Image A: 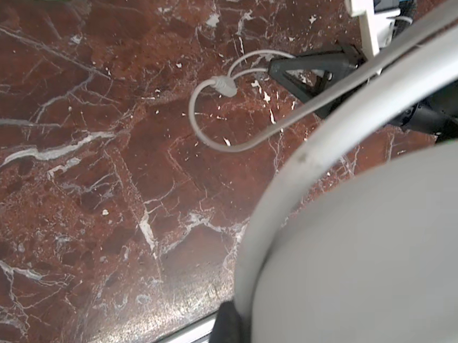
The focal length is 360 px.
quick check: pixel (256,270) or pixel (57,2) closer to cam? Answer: pixel (256,270)
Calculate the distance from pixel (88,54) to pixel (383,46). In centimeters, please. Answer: approximately 33.6 cm
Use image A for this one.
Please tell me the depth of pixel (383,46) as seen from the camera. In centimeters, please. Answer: approximately 33.2 cm
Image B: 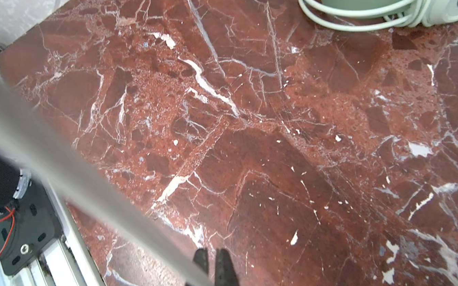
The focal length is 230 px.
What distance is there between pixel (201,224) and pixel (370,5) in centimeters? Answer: approximately 30.2 cm
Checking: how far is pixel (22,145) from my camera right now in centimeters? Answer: approximately 8.3 cm
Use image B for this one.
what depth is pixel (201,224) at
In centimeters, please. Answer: approximately 25.7 cm
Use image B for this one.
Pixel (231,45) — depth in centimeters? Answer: approximately 32.5 cm
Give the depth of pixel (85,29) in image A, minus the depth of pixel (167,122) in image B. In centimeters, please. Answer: 13.5 cm
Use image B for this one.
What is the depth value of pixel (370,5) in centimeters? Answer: approximately 27.2 cm
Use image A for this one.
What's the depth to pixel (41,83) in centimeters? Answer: approximately 42.1 cm
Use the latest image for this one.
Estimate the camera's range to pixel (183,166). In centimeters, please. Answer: approximately 27.8 cm
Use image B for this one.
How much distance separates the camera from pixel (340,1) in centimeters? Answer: approximately 29.4 cm
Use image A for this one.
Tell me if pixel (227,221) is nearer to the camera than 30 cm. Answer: no
